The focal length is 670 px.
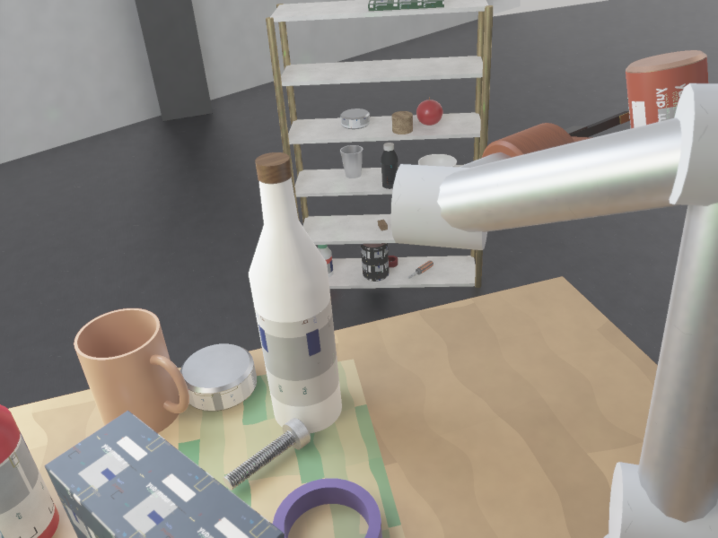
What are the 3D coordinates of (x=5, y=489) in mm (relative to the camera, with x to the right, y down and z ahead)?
(-301, 188, 567)

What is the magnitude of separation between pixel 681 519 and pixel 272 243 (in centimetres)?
38.8

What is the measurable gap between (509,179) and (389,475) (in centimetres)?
33.4

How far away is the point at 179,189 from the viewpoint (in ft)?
9.429

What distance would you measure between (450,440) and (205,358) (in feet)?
0.972

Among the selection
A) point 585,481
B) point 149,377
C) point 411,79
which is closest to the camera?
point 585,481

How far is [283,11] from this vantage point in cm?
177.0

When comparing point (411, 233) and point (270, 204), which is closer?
point (411, 233)

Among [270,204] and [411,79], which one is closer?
[270,204]

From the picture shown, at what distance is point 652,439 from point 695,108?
8.82 inches

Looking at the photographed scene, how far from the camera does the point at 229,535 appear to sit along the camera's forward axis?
37.7cm

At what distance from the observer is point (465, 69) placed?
1.791 metres

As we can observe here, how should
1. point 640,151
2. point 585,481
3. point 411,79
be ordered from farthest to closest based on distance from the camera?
point 411,79 → point 585,481 → point 640,151

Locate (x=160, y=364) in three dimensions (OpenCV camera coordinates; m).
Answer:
(-0.203, 0.098, 0.681)

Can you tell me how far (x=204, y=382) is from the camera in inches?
29.20

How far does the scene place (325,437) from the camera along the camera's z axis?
0.709m

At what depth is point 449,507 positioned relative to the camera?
624 mm

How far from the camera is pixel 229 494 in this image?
40.1 cm

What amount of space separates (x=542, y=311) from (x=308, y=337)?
1.195ft

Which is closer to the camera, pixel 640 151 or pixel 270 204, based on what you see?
pixel 640 151

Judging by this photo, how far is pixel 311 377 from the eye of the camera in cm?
67.5

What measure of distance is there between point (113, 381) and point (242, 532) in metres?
0.352

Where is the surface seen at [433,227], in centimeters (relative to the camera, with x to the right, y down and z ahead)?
(6.0, -3.4, 54.2)
